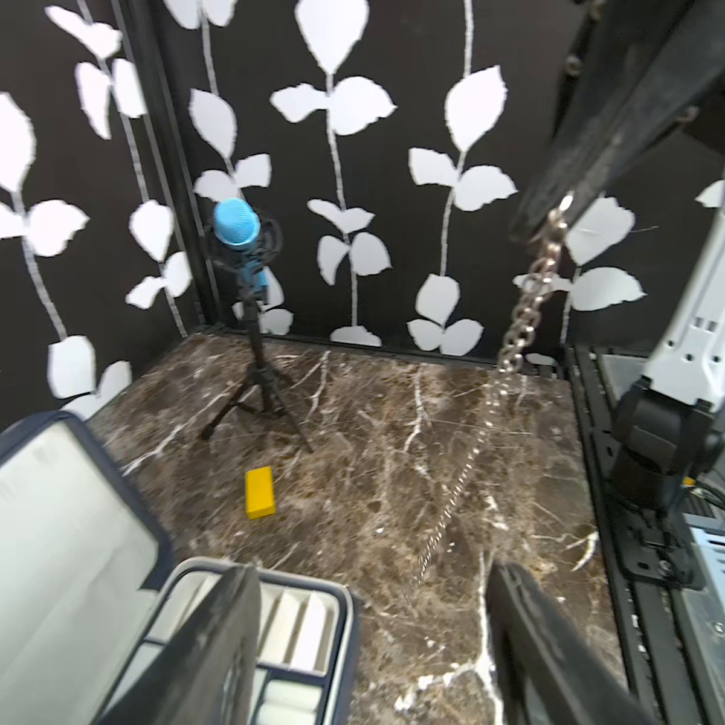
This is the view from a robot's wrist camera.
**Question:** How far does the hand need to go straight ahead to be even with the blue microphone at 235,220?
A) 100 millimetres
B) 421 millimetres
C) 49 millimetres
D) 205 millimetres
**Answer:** B) 421 millimetres

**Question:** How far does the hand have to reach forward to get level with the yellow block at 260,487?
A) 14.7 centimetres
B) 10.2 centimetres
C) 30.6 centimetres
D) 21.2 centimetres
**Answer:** C) 30.6 centimetres

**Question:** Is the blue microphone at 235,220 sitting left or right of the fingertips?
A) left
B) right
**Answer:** A) left

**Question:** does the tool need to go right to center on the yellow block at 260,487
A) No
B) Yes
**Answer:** A) No

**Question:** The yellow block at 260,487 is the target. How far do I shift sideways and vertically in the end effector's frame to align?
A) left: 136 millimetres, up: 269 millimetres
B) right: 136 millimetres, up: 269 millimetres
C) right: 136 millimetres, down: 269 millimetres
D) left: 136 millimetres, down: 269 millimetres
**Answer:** D) left: 136 millimetres, down: 269 millimetres

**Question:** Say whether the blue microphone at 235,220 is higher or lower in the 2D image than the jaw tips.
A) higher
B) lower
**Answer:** A) higher

